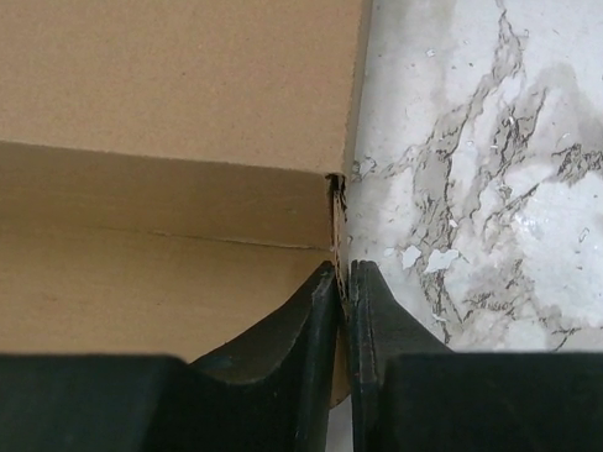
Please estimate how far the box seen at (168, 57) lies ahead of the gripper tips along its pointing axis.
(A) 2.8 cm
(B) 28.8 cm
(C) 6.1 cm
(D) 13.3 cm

(A) 2.8 cm

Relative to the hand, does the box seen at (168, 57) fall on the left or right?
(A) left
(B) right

(A) left

